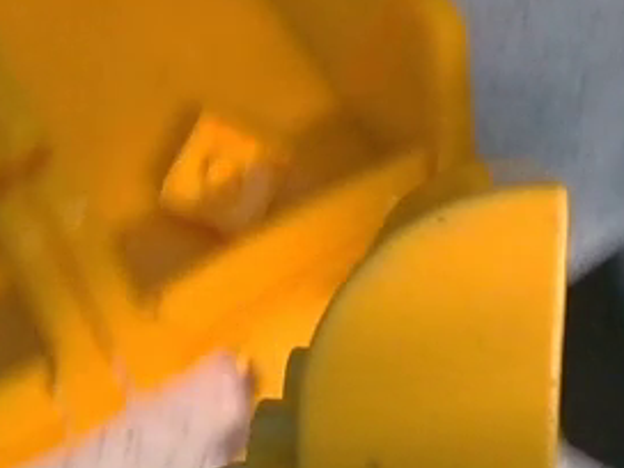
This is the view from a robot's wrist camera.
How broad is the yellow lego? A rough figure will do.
3 centimeters.
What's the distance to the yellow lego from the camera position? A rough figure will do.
28 centimeters.
